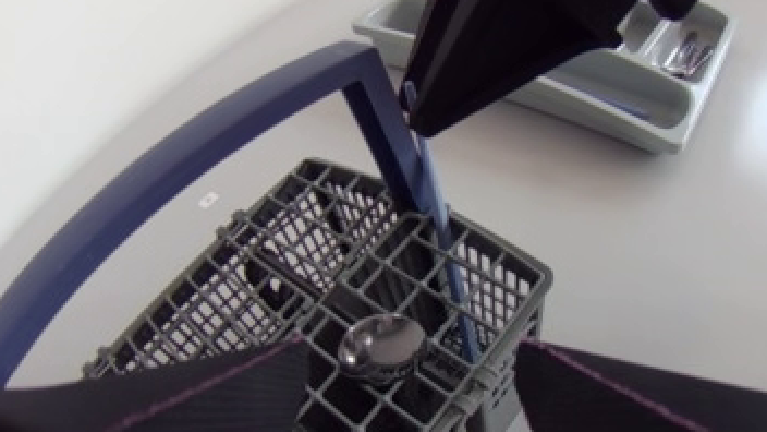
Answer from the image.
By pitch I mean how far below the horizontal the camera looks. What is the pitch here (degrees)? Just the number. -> 46
